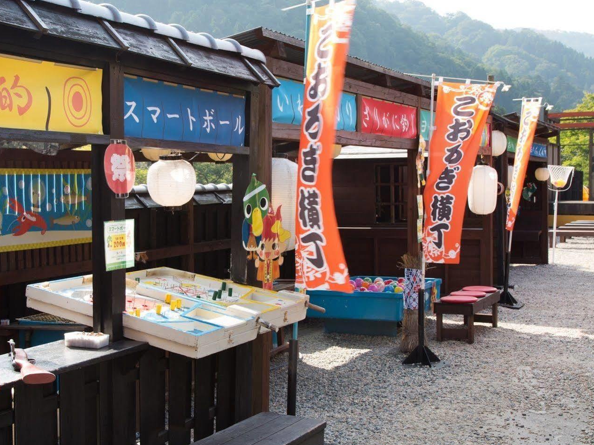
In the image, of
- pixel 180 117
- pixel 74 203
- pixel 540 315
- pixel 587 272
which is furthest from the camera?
pixel 587 272

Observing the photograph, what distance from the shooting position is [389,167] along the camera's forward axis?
14.5m

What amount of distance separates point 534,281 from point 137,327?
1398 cm

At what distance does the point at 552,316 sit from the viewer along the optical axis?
42.7 ft

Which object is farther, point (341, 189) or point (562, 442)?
point (341, 189)

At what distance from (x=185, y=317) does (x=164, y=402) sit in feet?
2.29

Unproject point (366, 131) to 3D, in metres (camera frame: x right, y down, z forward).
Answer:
(0.97, -1.28, 10.10)

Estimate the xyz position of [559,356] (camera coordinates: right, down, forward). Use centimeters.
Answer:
(357, 183, 1010)

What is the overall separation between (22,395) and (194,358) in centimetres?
138

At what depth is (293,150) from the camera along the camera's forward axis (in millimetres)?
13027

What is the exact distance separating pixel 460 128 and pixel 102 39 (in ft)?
20.4

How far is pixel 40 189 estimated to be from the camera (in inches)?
346

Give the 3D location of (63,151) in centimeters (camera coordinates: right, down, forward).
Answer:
(-303, -92, 908)

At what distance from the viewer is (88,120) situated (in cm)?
501

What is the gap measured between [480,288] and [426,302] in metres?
1.02

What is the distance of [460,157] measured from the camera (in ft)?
32.6

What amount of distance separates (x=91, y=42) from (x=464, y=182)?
21.0ft

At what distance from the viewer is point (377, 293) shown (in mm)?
11109

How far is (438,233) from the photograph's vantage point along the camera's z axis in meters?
9.75

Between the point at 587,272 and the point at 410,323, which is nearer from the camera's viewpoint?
the point at 410,323

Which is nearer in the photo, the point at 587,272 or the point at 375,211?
the point at 375,211

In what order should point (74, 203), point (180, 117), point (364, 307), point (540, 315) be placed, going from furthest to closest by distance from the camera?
point (540, 315)
point (364, 307)
point (74, 203)
point (180, 117)

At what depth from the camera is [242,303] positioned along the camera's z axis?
21.7ft
